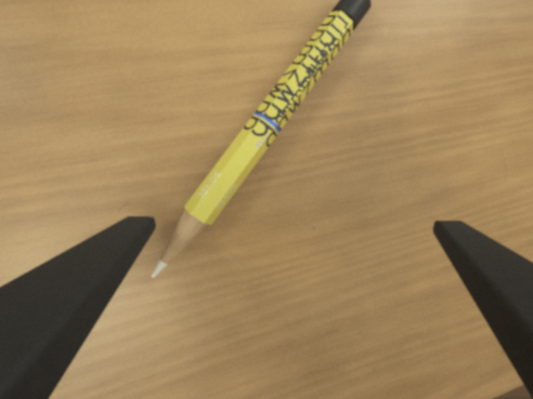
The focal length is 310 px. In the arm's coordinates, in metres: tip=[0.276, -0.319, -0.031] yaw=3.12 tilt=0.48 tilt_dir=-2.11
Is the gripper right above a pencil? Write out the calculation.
Pencil: pixel (267, 122)
Going straight down, the gripper lands at: (280, 213)
Offset right in the picture ~ -0.007 m
Offset up in the picture ~ 0.031 m
Picture right, in the arm's axes = (cos(yaw), sin(yaw)) = (cos(3.12), sin(3.12)) = (-1.000, 0.022)
Picture up, in the arm's axes = (-sin(yaw), cos(yaw)) = (-0.022, -1.000)
Move = offset right * picture right + offset up * picture up = -0.007 * (-1.000, 0.022) + 0.031 * (-0.022, -1.000) = (0.006, -0.031) m
Goal = tip + move = (0.276, -0.319) + (0.006, -0.031) = (0.282, -0.350) m
Length of the move = sqrt(0.006**2 + (-0.031)**2) = 0.032 m
Lined up (within 0.02 m)? 0.032 >= 0.02, so no
